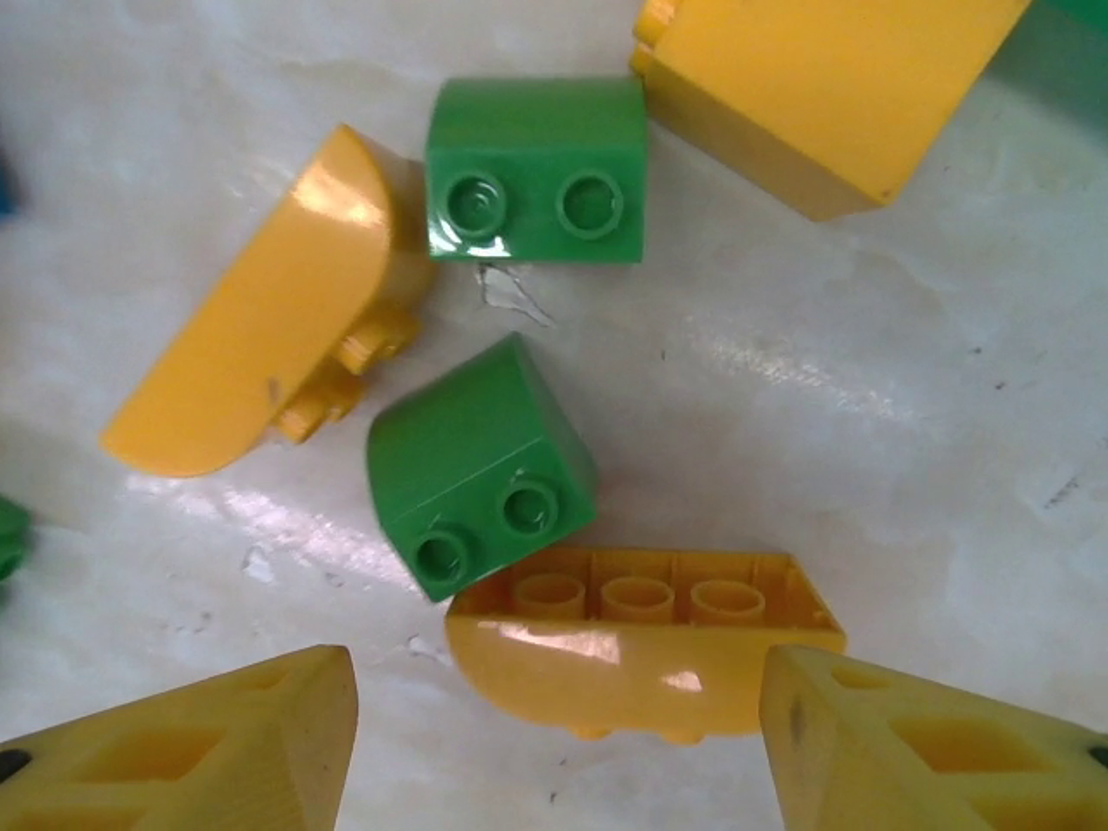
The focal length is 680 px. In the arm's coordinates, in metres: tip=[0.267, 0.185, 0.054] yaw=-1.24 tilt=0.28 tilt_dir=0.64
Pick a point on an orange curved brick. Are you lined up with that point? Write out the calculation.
Orange curved brick: at (641, 632)
Where the gripper would land: (567, 618)
Error right in the picture ≈ 0.012 m
Error up in the picture ≈ -0.001 m
Picture right, in the arm's axes = (cos(yaw), sin(yaw)) = (cos(-1.24), sin(-1.24)) = (0.325, -0.946)
Picture up, in the arm's axes = (-sin(yaw), cos(yaw)) = (0.946, 0.325)
Move = error right × picture right + error up × picture up = 0.012 × (0.325, -0.946) + (-0.001) × (0.946, 0.325) = (0.003, -0.012) m
Goal = tip + move = (0.267, 0.185) + (0.003, -0.012) = (0.270, 0.173) m
Length of the move = √(0.003² + (-0.012)²) = 0.012 m
Lined up (within 0.02 m)? 0.012 < 0.02, so yes
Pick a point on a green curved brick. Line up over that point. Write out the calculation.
Green curved brick: at (482, 468)
Where the gripper would land: (567, 618)
Error right in the picture ≈ -0.013 m
Error up in the picture ≈ 0.026 m
Picture right, in the arm's axes = (cos(yaw), sin(yaw)) = (cos(-1.24), sin(-1.24)) = (0.325, -0.946)
Picture up, in the arm's axes = (-sin(yaw), cos(yaw)) = (0.946, 0.325)
Move = error right × picture right + error up × picture up = -0.013 × (0.325, -0.946) + 0.026 × (0.946, 0.325) = (0.020, 0.021) m
Goal = tip + move = (0.267, 0.185) + (0.020, 0.021) = (0.287, 0.206) m
Length of the move = √(0.020² + 0.021²) = 0.029 m
Lined up to begin with (within 0.02 m)? 0.029 ≥ 0.02, so no
